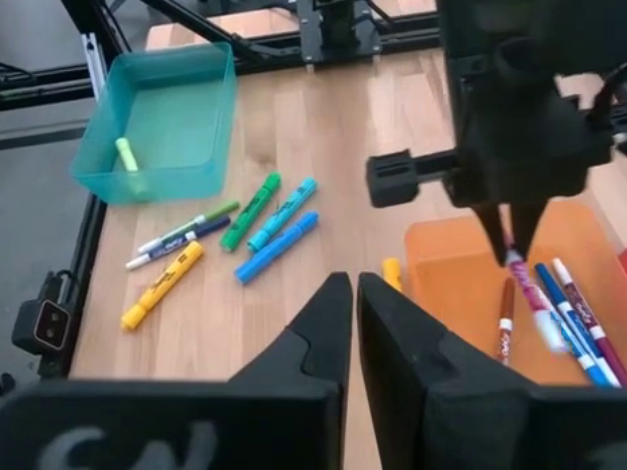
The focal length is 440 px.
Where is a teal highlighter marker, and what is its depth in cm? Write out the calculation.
Pixel: (301, 195)
Edges: (250, 250), (314, 180)
Apparent size = sqrt((314 - 250)^2 + (250 - 180)^2) = 95 px
True size: about 12.2 cm
Depth = focal length * true size / apparent size = 440 * 12.2 / 95 = 56.5 cm
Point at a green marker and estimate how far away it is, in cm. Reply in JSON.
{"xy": [243, 222], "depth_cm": 53.2}
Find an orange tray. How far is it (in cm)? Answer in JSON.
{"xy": [455, 273], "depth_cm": 47.8}
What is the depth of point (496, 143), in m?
0.228
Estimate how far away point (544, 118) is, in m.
0.228
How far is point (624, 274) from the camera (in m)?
0.395
